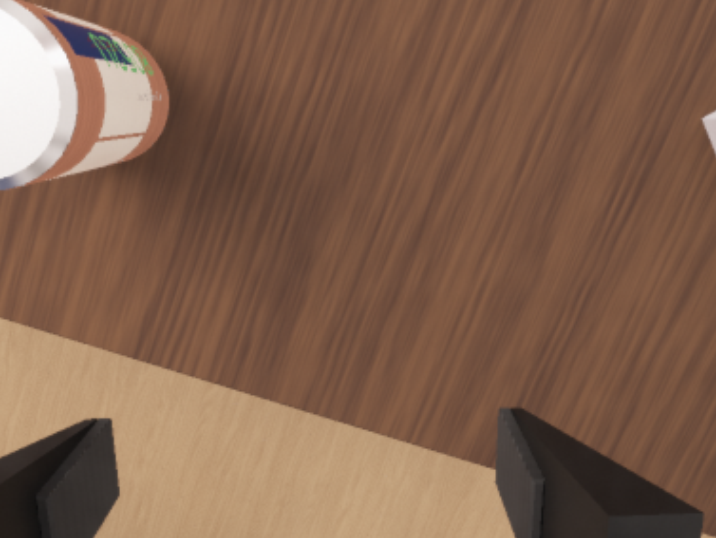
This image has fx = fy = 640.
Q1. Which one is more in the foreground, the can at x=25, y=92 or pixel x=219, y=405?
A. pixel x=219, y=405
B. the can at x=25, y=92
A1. B. the can at x=25, y=92

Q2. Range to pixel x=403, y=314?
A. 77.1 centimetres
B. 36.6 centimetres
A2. B. 36.6 centimetres

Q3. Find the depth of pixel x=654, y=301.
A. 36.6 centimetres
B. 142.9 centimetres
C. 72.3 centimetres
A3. A. 36.6 centimetres

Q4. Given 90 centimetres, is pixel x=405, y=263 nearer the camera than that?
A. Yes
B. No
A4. A. Yes

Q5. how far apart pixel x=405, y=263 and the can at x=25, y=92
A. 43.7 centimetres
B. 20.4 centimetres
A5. B. 20.4 centimetres

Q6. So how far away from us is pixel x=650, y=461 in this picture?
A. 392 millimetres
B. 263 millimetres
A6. A. 392 millimetres

